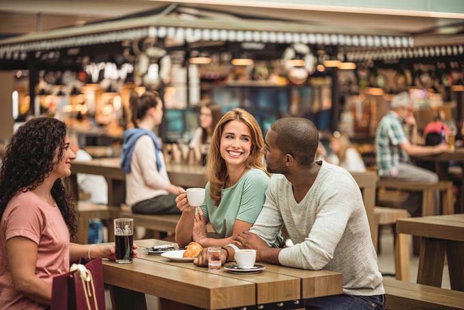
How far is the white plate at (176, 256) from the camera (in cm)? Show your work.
Edges: (161, 256), (195, 258)
Real span ≈ 15.0 cm
Span in pixels = √((195 − 161)² + (258 − 256)²) = 34 px
Focal length ≈ 800 px
Depth = focal length × real span ÷ span in pixels = 800 × 15.0 ÷ 34 = 352.9 cm
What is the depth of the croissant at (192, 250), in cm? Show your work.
Edges: (185, 249), (202, 249)
Real span ≈ 7.8 cm
Span in pixels = 202 − 185 = 17 px
Depth = focal length × real span ÷ span in pixels = 800 × 7.8 ÷ 17 = 367.1 cm
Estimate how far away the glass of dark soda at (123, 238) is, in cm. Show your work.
Edges: (123, 218), (123, 263)
Real span ≈ 19.6 cm
Span in pixels = 263 − 218 = 45 px
Depth = focal length × real span ÷ span in pixels = 800 × 19.6 ÷ 45 = 348.4 cm
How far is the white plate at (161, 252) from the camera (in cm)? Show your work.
Edges: (144, 250), (176, 250)
Real span ≈ 14.9 cm
Span in pixels = 176 − 144 = 32 px
Depth = focal length × real span ÷ span in pixels = 800 × 14.9 ÷ 32 = 372.5 cm
